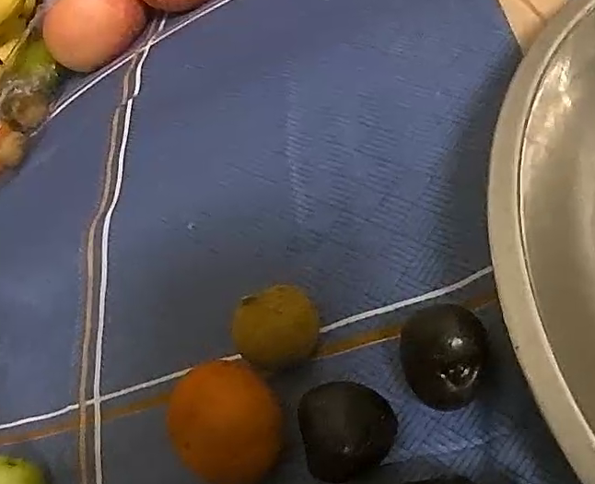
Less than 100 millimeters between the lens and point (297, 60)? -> no
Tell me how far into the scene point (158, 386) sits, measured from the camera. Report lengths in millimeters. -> 200
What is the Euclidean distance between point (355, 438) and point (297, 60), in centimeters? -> 17.4
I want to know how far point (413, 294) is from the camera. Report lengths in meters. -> 0.163
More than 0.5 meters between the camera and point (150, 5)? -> no
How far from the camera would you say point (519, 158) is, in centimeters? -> 13.3
